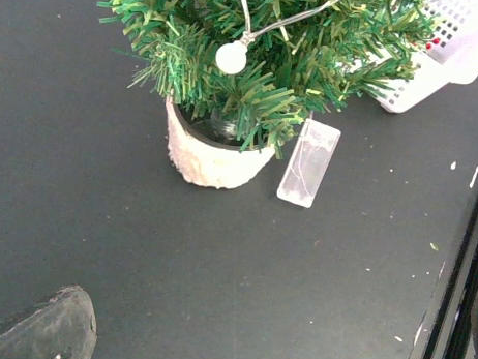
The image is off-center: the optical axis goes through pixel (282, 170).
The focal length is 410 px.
### Relative to the gripper's fingertips, what are the x, y and z of the white ball? Camera axes x right, y down, z forward; units millimetres.
(-26, -91, 108)

